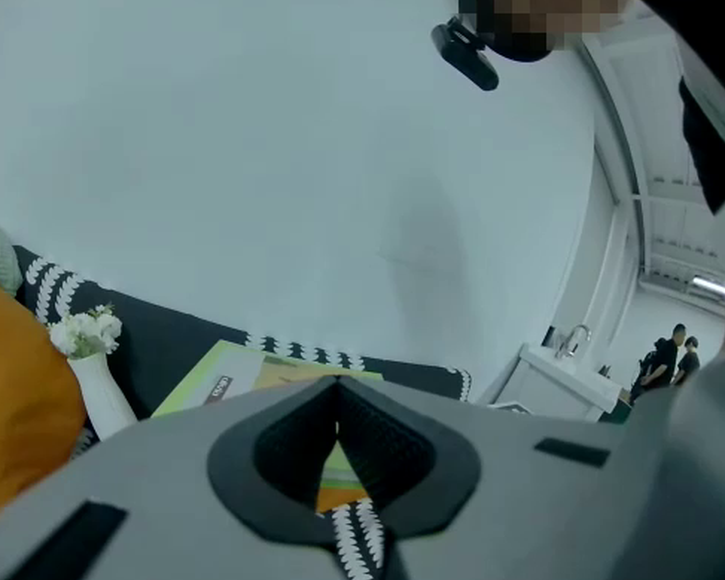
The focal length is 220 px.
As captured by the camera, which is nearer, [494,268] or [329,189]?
[329,189]

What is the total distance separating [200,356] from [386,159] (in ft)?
2.057

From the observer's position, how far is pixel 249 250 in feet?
1.458

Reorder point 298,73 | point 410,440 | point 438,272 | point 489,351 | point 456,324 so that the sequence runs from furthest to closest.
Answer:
1. point 489,351
2. point 456,324
3. point 438,272
4. point 298,73
5. point 410,440

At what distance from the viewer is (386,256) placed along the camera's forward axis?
575 mm

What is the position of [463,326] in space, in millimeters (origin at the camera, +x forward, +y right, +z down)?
(774, 360, 132)

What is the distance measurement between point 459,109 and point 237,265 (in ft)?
2.477

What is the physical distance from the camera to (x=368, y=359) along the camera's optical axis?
624 mm

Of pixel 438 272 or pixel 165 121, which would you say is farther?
pixel 438 272

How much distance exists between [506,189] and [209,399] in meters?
0.945

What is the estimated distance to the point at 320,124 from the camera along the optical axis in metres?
0.417

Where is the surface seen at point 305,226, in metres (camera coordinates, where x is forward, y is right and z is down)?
(0.477, -0.126, -0.142)

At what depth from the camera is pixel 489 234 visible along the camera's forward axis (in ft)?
2.291

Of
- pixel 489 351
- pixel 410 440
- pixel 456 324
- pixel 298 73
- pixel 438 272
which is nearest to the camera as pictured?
pixel 410 440

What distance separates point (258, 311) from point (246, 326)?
0.048 meters

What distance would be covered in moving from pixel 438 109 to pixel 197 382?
2.580ft

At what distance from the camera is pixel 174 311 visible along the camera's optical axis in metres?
0.407

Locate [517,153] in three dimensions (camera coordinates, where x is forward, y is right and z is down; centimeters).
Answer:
(66.2, 58.3, -48.3)

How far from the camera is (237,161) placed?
377 millimetres

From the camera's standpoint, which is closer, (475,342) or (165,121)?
(165,121)

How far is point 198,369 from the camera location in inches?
8.29

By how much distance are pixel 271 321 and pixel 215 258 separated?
0.199 metres

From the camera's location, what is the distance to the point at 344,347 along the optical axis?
1.995ft
